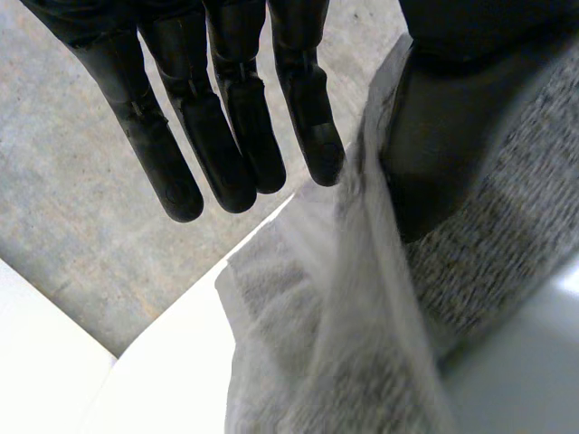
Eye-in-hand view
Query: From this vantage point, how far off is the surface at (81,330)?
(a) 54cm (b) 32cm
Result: (a) 54cm
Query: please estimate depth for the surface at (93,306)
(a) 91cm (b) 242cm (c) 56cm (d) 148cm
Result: (c) 56cm
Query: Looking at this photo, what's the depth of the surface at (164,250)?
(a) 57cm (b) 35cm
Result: (a) 57cm
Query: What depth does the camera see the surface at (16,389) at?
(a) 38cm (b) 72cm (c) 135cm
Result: (a) 38cm
